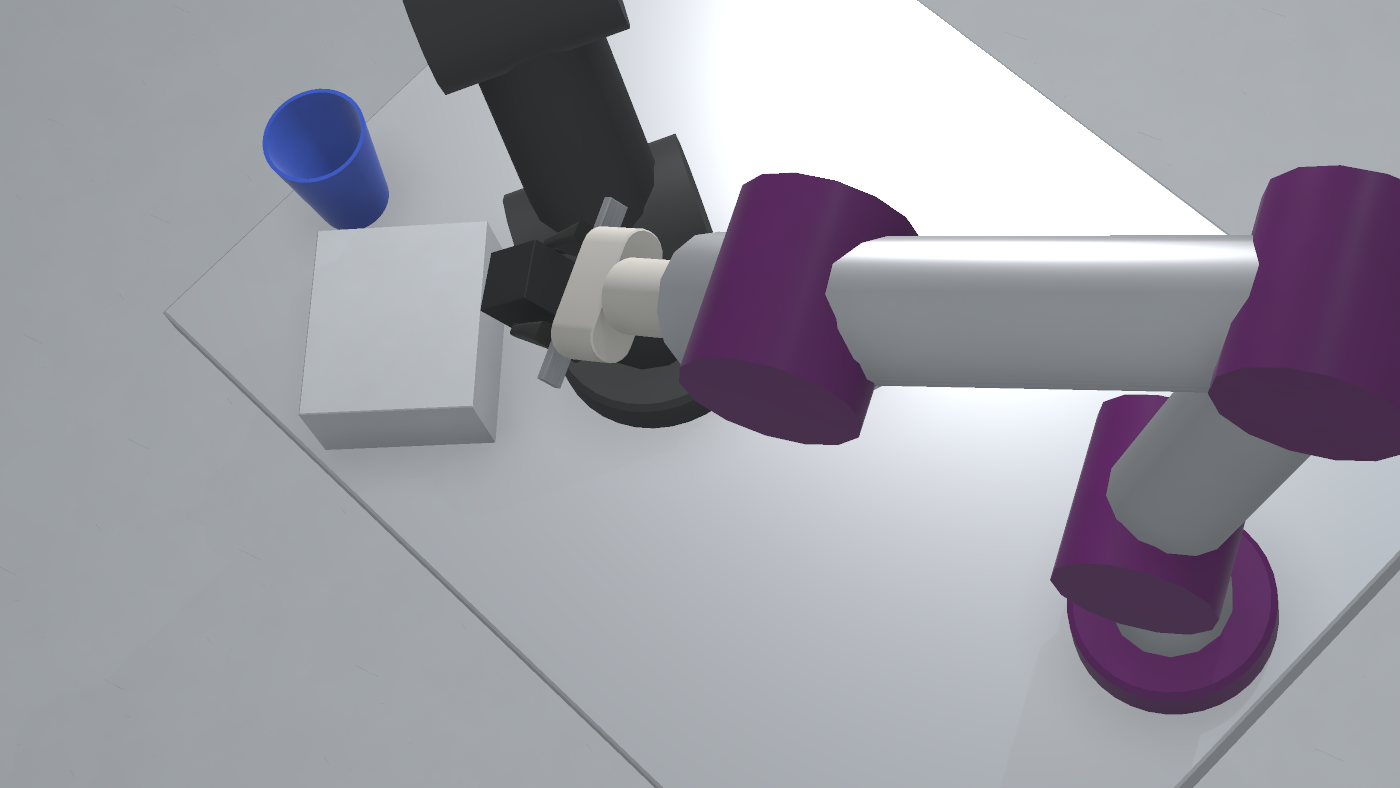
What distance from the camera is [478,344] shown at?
2.046m

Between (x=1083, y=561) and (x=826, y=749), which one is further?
(x=826, y=749)

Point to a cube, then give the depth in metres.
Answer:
(525, 283), 1.727 metres

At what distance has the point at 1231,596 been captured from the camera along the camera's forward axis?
1880 millimetres

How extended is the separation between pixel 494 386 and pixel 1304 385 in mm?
790

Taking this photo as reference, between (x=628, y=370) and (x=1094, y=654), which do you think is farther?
(x=628, y=370)

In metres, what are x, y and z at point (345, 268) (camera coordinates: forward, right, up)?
(2.087, -0.243, 0.086)

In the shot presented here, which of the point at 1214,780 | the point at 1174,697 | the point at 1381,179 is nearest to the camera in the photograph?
the point at 1381,179

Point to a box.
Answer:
(402, 338)

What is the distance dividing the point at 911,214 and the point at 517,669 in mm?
774

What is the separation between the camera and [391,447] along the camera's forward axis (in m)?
2.092

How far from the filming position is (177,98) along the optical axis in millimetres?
3023

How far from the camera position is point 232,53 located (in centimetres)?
303.2

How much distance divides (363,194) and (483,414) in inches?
7.66

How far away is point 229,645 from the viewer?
2.761 meters

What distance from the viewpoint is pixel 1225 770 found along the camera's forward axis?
2.531 m

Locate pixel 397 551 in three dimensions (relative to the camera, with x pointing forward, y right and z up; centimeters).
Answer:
(276.7, -27.5, -14.3)

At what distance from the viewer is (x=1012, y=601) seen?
77.03 inches

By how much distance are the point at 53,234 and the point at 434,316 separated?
1038 millimetres
